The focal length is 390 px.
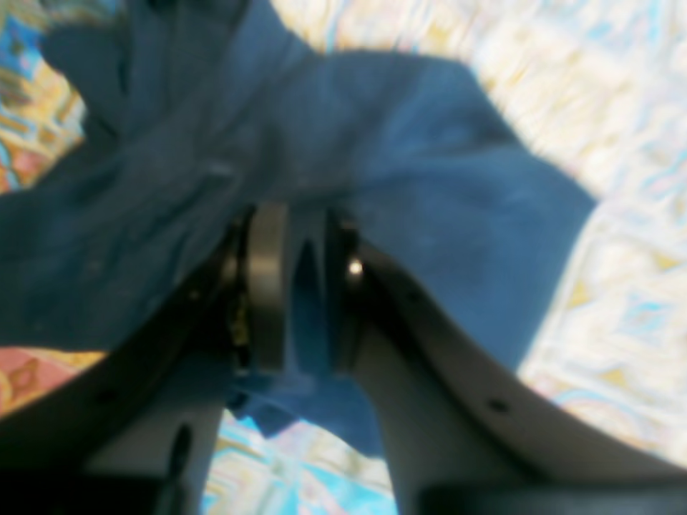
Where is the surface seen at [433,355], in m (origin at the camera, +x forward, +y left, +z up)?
(0.067, -0.015, -0.016)

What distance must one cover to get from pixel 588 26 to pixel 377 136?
15.2 cm

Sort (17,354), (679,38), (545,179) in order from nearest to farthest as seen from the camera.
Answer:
(17,354), (545,179), (679,38)

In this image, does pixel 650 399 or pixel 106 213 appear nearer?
pixel 106 213

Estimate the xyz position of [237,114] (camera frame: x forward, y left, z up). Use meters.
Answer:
(0.183, 0.051, 0.069)

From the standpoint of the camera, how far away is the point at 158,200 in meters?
0.169

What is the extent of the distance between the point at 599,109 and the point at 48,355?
12.10 inches

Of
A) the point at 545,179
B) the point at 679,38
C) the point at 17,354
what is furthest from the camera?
the point at 679,38

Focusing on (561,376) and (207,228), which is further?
(561,376)

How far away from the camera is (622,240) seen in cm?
23.0

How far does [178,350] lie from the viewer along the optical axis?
6.5 centimetres

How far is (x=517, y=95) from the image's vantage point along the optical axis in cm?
22.7

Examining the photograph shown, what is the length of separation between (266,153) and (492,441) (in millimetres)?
159

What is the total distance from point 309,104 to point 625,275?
19.1 cm

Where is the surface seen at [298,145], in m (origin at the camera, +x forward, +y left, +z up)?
(0.185, 0.022, 0.053)

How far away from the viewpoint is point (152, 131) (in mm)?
172

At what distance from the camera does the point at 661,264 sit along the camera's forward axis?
233 millimetres

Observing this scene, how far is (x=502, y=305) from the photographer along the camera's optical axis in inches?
7.57

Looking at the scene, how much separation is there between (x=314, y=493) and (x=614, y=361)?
6.65 inches

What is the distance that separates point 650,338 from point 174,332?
0.251 m

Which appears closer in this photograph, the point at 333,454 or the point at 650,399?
the point at 333,454

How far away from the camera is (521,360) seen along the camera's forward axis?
0.204m

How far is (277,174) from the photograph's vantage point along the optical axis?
181 millimetres
